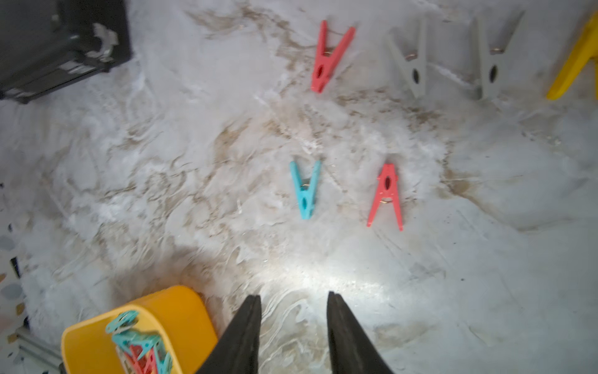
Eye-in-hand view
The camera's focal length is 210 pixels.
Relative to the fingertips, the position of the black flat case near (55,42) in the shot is higher.
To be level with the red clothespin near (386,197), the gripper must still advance 95 millimetres.
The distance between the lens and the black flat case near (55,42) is 238 millimetres.
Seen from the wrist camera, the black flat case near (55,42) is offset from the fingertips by 276 millimetres to the left.
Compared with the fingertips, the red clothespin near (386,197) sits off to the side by 78 millimetres to the right.
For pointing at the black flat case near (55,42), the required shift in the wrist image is up.
